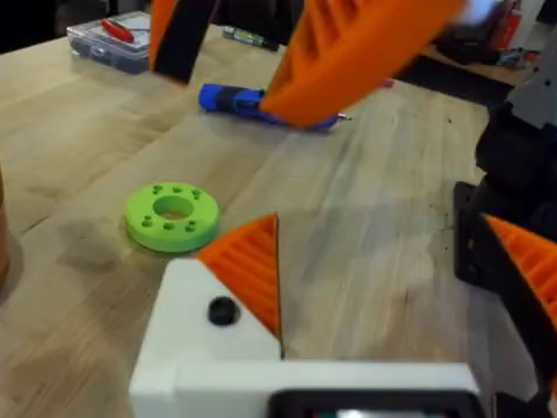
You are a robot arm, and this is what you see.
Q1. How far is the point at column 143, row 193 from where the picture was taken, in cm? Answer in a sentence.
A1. Relative to the camera, the point at column 143, row 193 sits at a depth of 41.2cm.

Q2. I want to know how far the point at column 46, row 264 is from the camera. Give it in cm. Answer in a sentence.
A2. The range from the camera to the point at column 46, row 264 is 34.5cm.

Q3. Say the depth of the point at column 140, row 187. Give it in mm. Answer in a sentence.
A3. From where the picture was taken, the point at column 140, row 187 is about 452mm away.

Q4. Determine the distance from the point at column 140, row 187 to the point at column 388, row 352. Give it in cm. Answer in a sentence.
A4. The estimated distance from the point at column 388, row 352 to the point at column 140, row 187 is 29.5cm.

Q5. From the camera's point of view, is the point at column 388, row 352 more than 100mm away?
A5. Yes.

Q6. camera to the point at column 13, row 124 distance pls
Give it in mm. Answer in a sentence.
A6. The camera sees the point at column 13, row 124 at a depth of 502mm.

